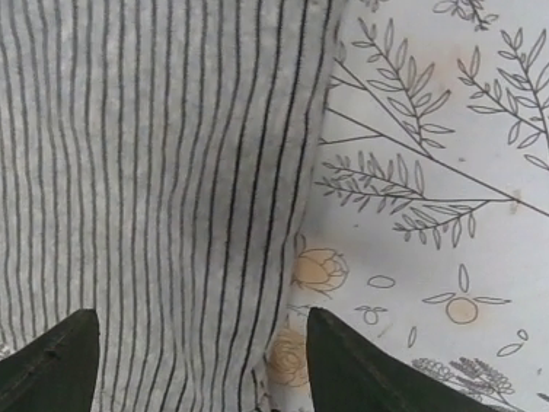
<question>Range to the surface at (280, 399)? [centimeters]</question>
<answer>Around 21.7 centimeters.</answer>
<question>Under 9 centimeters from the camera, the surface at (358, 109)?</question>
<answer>No</answer>
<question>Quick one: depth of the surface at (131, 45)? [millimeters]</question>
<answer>The depth is 184 millimeters.</answer>
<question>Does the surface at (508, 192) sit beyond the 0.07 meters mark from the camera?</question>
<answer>Yes</answer>
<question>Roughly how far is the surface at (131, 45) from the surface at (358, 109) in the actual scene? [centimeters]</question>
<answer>My estimate is 7.5 centimeters.</answer>
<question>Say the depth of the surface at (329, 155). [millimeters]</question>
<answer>The depth is 178 millimeters.</answer>
